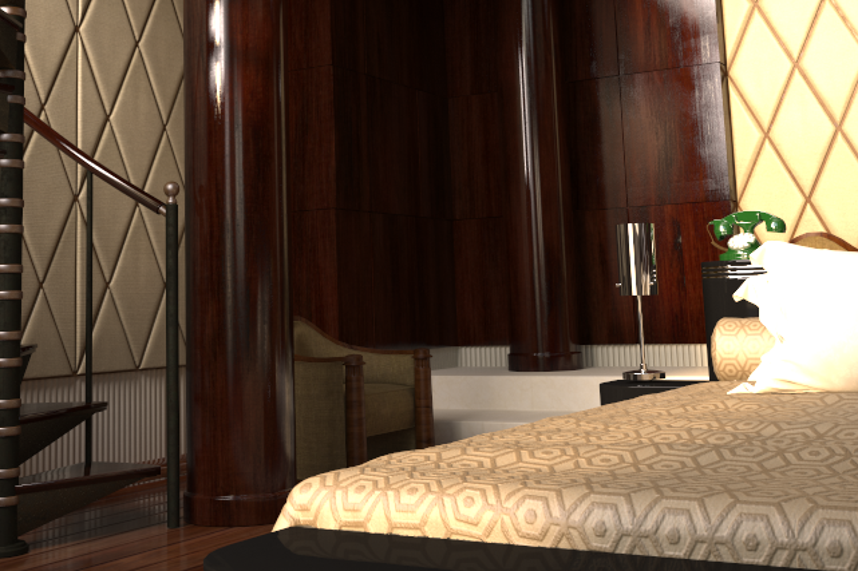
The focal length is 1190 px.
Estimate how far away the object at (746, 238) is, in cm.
311.4
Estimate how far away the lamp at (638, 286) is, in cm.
299.2
